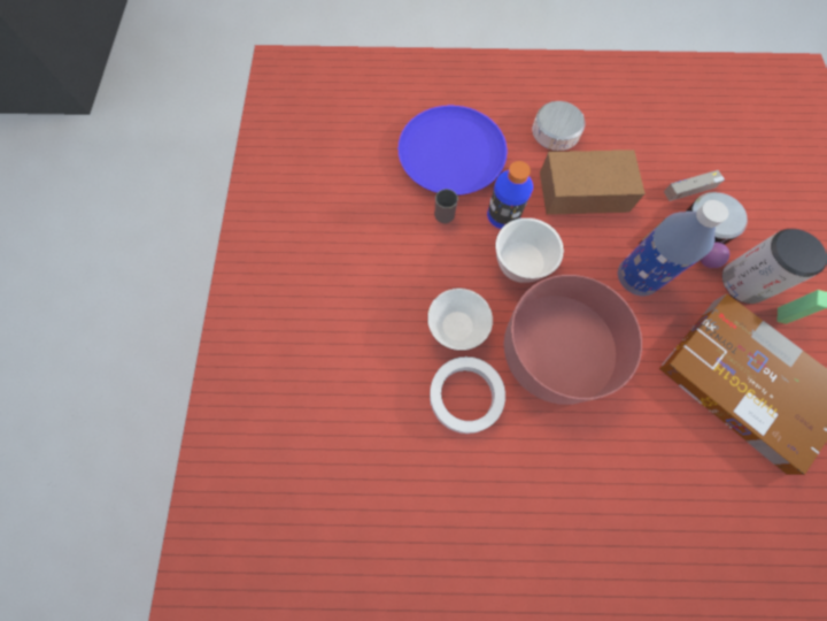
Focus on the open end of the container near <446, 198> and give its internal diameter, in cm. 3.4
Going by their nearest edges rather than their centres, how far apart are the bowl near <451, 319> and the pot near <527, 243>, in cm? 5.9
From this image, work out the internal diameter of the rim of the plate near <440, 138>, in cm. 18.2
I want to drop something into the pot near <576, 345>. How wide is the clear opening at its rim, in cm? 17.1
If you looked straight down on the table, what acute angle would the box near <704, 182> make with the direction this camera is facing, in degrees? 72
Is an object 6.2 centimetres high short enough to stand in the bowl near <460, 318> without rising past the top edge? No
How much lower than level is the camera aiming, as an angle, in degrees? 70
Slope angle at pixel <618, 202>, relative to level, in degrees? 90
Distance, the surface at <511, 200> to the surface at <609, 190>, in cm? 16.9
